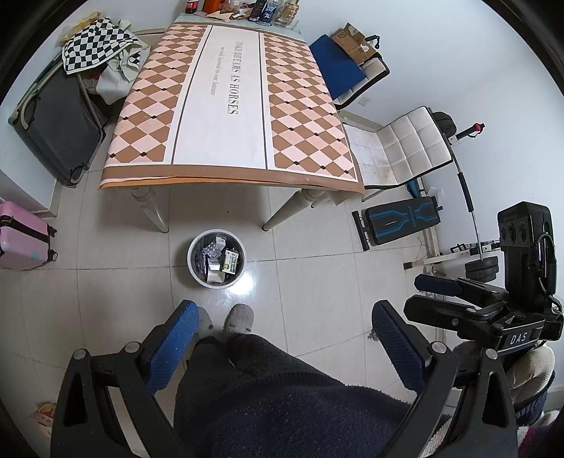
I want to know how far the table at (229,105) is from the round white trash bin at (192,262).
The round white trash bin at (192,262) lies at a distance from the table at (229,105) of about 2.0 ft.
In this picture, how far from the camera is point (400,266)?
The camera sees point (400,266) at a depth of 5.5 ft.
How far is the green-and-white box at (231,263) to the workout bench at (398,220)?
Going straight from the green-and-white box at (231,263) to the workout bench at (398,220) covers 4.4 ft.
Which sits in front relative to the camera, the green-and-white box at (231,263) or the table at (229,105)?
The green-and-white box at (231,263) and the table at (229,105) differ in depth, and the closer of them is the table.
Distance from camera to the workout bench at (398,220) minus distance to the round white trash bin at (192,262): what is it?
Behind the round white trash bin at (192,262), at a greater camera distance, sits the workout bench at (398,220), by 2.3 ft.
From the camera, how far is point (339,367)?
Judging by eye, point (339,367) is 4.0 ft from the camera.
